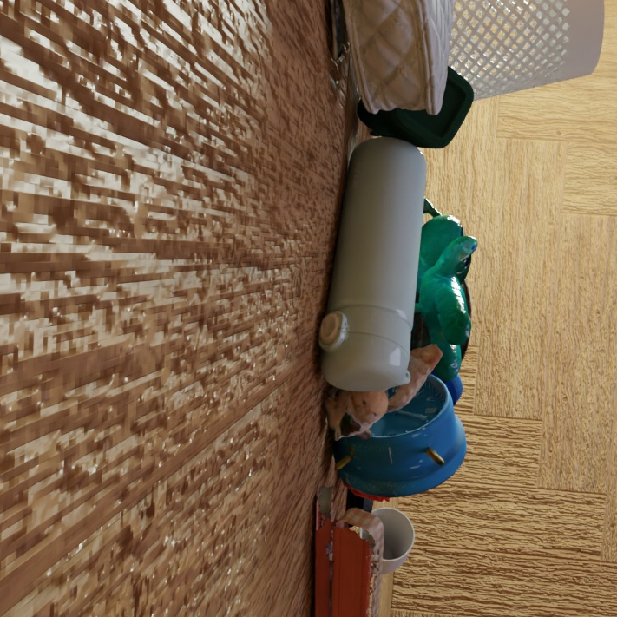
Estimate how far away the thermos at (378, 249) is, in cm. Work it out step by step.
Edge pixels: (383, 137), (361, 392)
Real size parallel to the image plane ≈ 19.7 cm
Apparent size = √((383 − 361)² + (392 − 137)²) = 256 px
Focal length ≈ 800 px
Depth = focal length × real size / apparent size = 800 × 19.7 / 256 = 61.6 cm
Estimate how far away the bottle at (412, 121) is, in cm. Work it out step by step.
Edge pixels: (369, 132), (474, 95)
Real size parallel to the image plane ≈ 9.4 cm
Apparent size = √((474 − 369)² + (132 − 95)²) = 111 px
Depth = focal length × real size / apparent size = 800 × 9.4 / 111 = 67.7 cm
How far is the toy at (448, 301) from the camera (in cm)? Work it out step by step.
Edge pixels: (449, 215), (439, 378)
Real size parallel to the image plane ≈ 14.7 cm
Apparent size = √((449 − 439)² + (378 − 215)²) = 163 px
Depth = focal length × real size / apparent size = 800 × 14.7 / 163 = 72.1 cm
